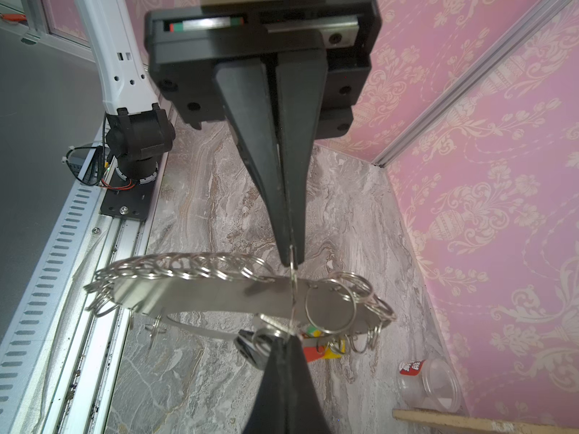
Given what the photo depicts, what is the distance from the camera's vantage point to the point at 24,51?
1.558 feet

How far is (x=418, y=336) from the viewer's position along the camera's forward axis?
61.5 centimetres

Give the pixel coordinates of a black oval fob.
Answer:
(246, 344)

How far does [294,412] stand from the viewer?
6.2 cm

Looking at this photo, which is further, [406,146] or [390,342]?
[406,146]

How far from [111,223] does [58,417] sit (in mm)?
246

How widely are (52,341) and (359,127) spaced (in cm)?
87.2

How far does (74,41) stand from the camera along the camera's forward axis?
1.764 ft

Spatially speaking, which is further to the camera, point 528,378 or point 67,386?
point 528,378

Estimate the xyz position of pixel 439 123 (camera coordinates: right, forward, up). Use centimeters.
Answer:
(48.3, 78.6, 28.1)

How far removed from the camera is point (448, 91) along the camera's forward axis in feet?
2.417

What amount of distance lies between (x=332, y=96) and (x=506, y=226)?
0.672m

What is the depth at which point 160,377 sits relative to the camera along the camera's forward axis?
0.351 metres

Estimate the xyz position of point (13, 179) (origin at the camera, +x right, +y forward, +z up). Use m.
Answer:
(-0.432, 0.373, 0.055)

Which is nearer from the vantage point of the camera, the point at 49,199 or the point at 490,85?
the point at 49,199

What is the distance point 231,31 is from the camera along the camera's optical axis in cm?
9.6

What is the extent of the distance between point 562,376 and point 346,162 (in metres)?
0.657

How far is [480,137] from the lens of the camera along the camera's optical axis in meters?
0.672
